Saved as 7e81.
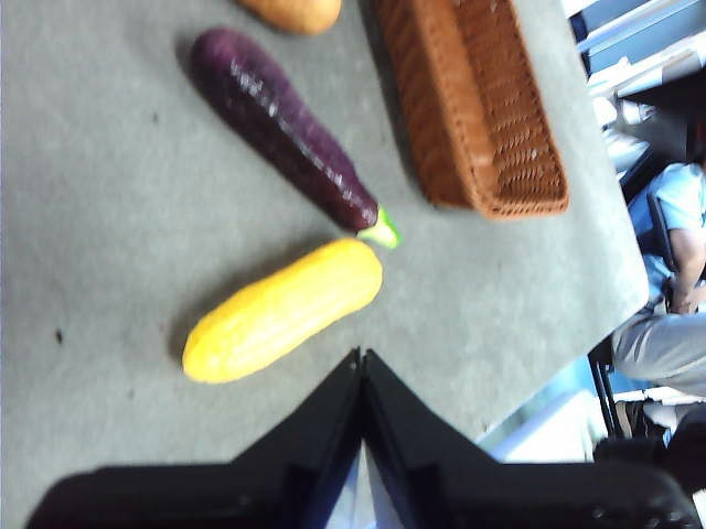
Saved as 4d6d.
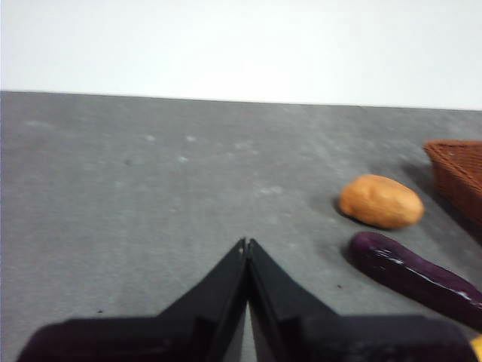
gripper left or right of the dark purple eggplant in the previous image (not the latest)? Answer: right
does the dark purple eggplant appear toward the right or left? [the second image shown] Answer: right
